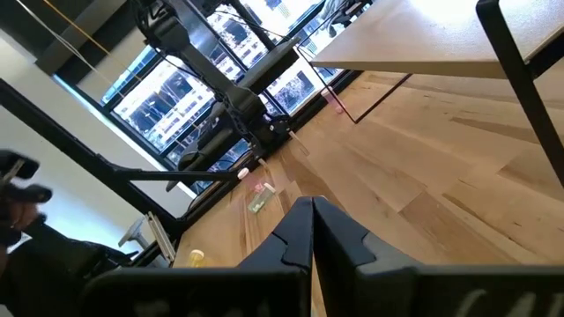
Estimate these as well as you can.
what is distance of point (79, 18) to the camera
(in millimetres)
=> It's roughly 3041 millimetres from the lens.
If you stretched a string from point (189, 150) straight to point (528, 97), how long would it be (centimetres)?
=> That's roughly 131.4 centimetres.
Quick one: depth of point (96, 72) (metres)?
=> Its depth is about 3.222 metres.
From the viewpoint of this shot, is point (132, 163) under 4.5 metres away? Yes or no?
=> Yes
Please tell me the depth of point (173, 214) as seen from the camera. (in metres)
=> Approximately 0.787 metres.
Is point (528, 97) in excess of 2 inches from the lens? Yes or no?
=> Yes
